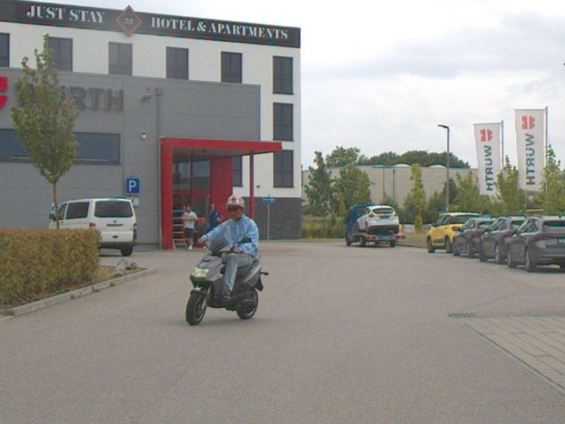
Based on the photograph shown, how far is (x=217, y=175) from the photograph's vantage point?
5607cm

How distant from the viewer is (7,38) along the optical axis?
77.8 metres

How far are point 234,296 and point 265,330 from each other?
1.24 metres

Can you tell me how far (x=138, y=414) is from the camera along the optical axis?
901 cm

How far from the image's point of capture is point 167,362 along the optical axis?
40.0ft

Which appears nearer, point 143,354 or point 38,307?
point 143,354

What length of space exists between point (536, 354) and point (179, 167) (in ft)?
154

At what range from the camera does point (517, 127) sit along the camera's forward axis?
60.2m

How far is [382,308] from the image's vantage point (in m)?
19.7

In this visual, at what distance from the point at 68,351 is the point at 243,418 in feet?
15.9

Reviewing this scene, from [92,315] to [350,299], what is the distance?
5211mm

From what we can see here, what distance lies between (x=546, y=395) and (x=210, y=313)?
7.47 metres

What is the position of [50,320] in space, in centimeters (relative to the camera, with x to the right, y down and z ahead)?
(-322, 143, 1713)

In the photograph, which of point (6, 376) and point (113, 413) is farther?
point (6, 376)

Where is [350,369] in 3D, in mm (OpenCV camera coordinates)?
(658, 1459, 11820)

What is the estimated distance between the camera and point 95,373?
446 inches

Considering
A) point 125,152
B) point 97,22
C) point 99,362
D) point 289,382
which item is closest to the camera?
point 289,382

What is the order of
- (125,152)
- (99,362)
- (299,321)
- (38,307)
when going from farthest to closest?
(125,152) > (38,307) > (299,321) > (99,362)

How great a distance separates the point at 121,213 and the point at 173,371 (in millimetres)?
32434

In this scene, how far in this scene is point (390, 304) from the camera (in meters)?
20.5

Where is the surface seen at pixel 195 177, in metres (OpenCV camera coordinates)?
(-3.92, -1.48, 55.49)

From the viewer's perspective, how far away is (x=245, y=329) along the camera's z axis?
15983 mm

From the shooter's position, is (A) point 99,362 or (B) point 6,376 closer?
(B) point 6,376
